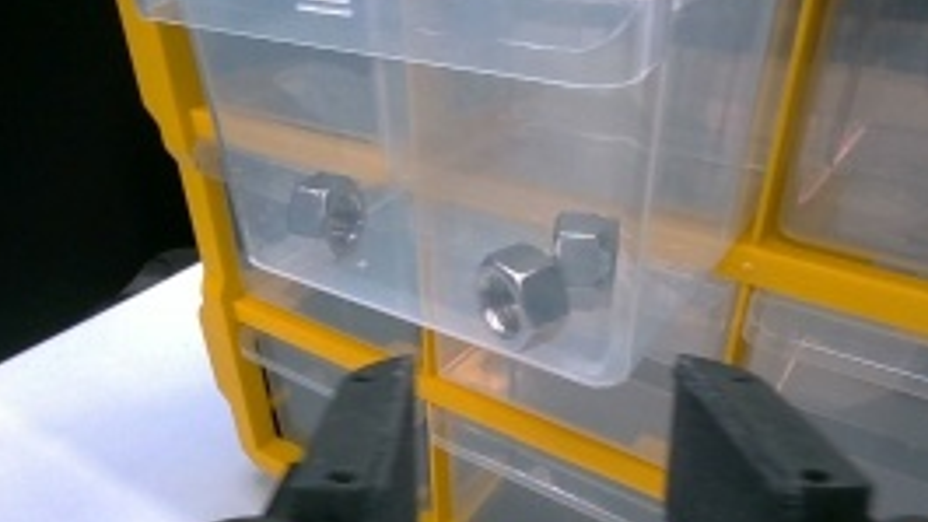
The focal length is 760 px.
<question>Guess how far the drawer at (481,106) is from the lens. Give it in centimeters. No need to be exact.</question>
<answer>roughly 14 centimeters</answer>
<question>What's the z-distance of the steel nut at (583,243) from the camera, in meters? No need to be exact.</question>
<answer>roughly 0.15 meters</answer>
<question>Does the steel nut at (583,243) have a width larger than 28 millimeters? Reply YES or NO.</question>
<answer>NO</answer>
